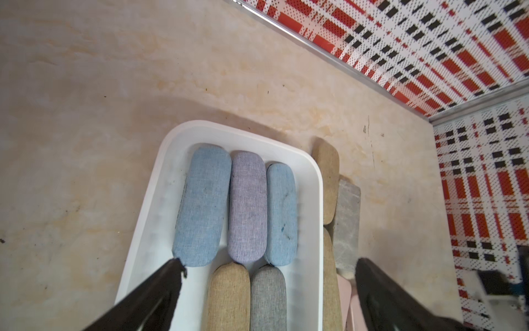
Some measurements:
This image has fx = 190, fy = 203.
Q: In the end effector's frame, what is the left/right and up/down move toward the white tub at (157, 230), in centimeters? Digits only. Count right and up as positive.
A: (-15.0, -10.3)
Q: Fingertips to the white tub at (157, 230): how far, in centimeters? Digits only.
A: 22.1
